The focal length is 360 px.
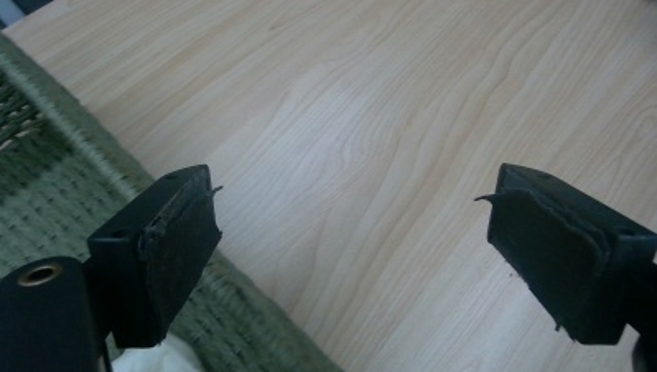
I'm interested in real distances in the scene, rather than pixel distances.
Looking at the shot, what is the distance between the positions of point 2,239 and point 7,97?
9.8 cm

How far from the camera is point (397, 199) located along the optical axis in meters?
0.259

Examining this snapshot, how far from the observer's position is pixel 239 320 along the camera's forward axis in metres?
0.116

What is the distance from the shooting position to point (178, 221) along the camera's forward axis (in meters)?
0.082

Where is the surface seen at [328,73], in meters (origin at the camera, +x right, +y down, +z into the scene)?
(0.000, -0.097, 0.308)

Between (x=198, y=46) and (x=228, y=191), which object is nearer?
(x=228, y=191)

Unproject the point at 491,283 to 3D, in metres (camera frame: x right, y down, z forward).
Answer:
(0.108, 0.065, 0.235)

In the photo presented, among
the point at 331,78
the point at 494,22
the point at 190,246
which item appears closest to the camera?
the point at 190,246

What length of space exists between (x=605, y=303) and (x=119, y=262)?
0.302 ft

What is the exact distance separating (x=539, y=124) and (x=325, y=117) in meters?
0.173

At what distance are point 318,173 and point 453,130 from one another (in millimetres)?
114

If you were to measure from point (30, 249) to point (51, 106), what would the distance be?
147 millimetres

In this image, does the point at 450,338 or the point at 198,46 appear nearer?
the point at 450,338

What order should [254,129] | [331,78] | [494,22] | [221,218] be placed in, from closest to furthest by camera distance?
[221,218] → [254,129] → [331,78] → [494,22]

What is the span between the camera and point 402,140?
280mm

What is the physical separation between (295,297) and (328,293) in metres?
0.021

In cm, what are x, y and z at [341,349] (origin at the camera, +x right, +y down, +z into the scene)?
(0.8, 10.0, 21.6)

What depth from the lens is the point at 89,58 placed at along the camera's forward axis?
1.022ft

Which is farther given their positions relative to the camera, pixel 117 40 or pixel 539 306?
pixel 117 40

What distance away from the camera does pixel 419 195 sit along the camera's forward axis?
261 mm

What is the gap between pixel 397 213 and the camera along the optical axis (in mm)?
255

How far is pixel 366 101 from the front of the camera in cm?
29.6

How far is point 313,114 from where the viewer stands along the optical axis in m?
0.290
